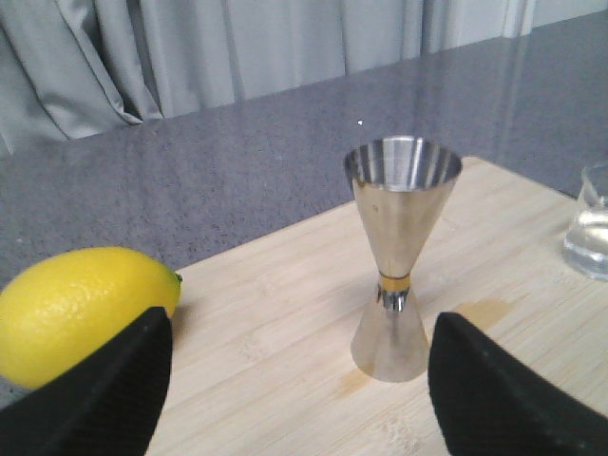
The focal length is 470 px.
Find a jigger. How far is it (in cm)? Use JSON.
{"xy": [402, 176], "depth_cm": 20.4}
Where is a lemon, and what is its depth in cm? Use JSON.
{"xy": [74, 299], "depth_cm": 21.1}
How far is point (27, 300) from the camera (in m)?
0.21
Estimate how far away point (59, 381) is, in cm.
7.7
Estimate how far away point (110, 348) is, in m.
0.09
